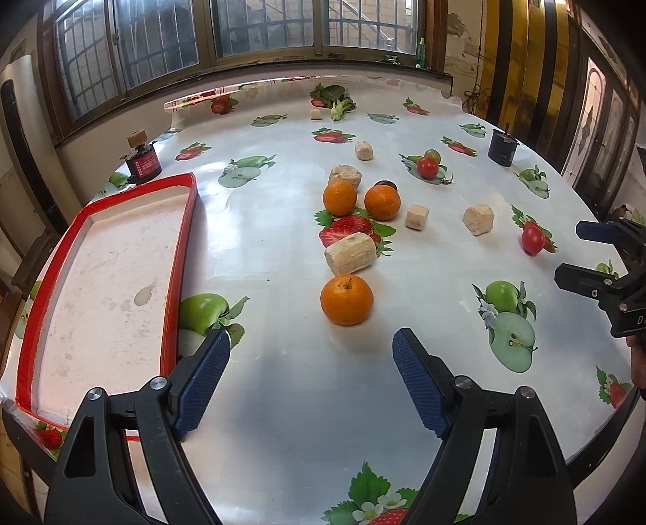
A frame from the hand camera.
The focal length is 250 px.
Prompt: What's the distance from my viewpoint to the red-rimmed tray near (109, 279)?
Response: 8 in

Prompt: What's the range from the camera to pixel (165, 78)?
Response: 39 in

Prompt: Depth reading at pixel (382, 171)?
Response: 12 in

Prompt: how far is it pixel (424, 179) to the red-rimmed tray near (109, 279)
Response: 16 in

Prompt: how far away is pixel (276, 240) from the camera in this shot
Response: 9 in

